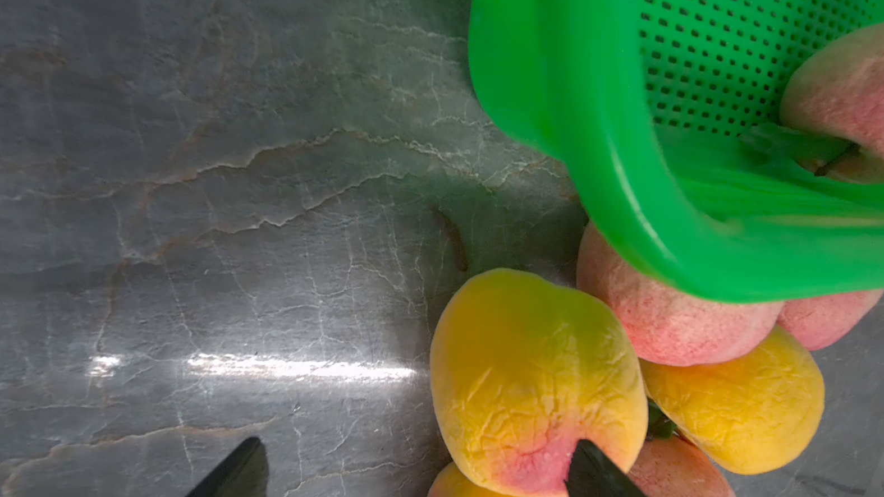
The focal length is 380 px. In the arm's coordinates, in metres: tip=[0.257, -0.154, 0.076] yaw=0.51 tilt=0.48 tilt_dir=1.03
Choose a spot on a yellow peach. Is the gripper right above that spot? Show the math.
Yellow peach: pixel (528, 380)
Going straight down, the gripper lands at: (343, 340)
Error right in the image ≈ 0.042 m
Error up in the image ≈ 0.007 m, ignoring height (the point only appears below the landing spot because of the viewpoint)
Image right, in the arm's axes = (cos(yaw), sin(yaw)) = (cos(0.51), sin(0.51)) = (0.873, 0.488)
Image up, in the arm's axes = (-sin(yaw), cos(yaw)) = (-0.488, 0.873)
Move = error right × image right + error up × image up = 0.042 × (0.873, 0.488) + 0.007 × (-0.488, 0.873) = (0.033, 0.027) m
Target = tip + move = (0.257, -0.154) + (0.033, 0.027) = (0.290, -0.127) m
Length of the move = √(0.033² + 0.027²) = 0.043 m
Lined up (within 0.02 m)? 0.043 ≥ 0.02, so no
